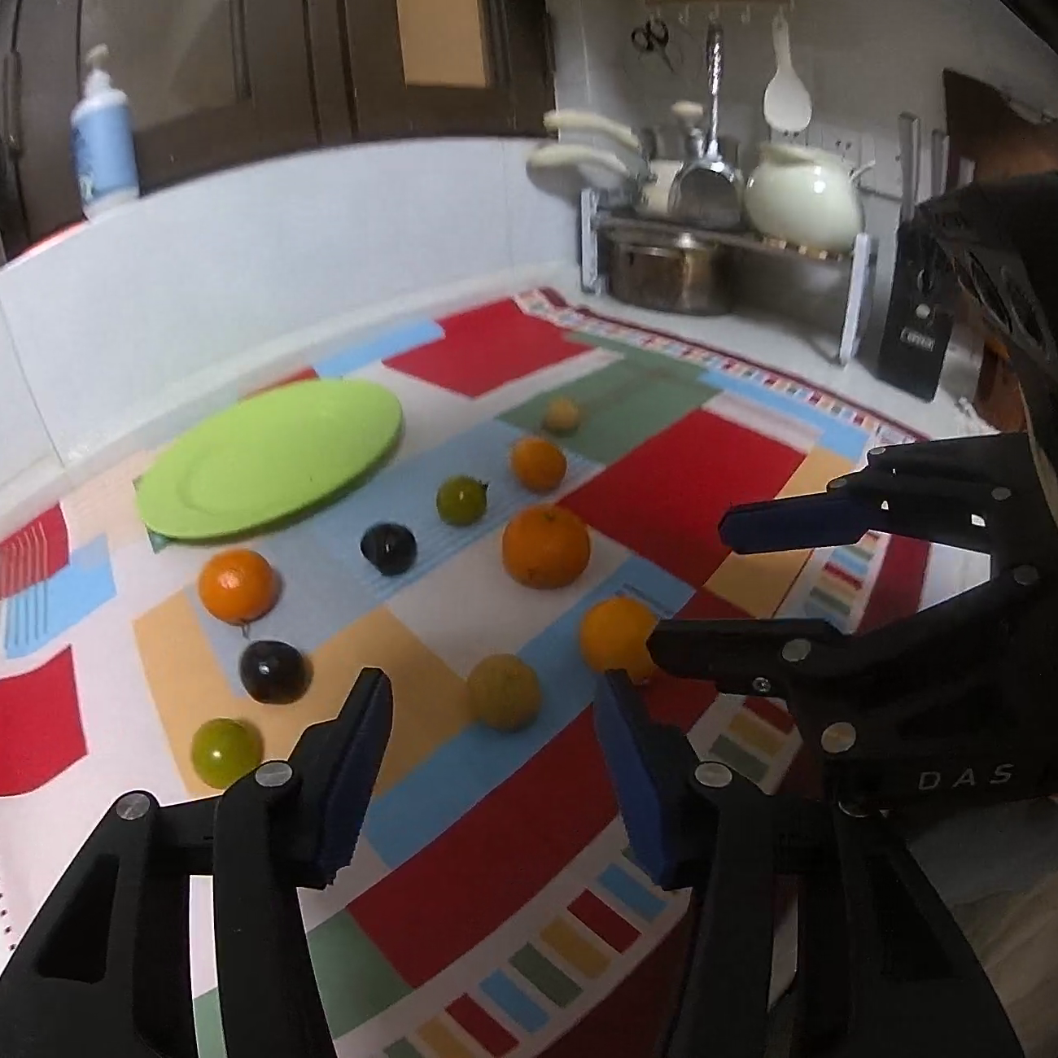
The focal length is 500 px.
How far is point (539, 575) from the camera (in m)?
0.23
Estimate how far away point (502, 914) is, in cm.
13.1
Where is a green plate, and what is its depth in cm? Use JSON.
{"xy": [278, 453], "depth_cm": 35.8}
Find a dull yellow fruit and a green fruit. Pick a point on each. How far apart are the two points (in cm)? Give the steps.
Dull yellow fruit: at (504, 696), depth: about 17.3 cm
Green fruit: at (464, 497), depth: about 26.7 cm
Offset in the image plane: about 8.3 cm
Depth offset = 26.7 - 17.3 = 9.4 cm
Straight-line distance = sqrt(offset in the image plane^2 + depth offset^2) = sqrt(8.3^2 + 9.4^2) = 12.5 cm
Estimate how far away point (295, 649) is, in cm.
20.1
